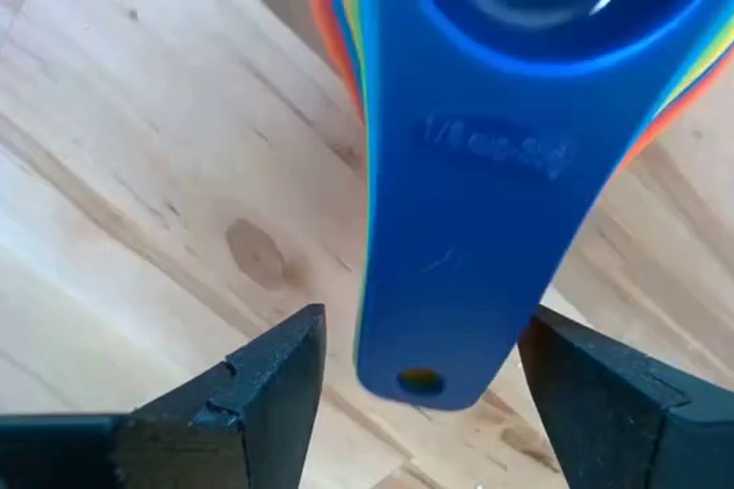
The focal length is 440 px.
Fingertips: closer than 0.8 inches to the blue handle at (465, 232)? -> no
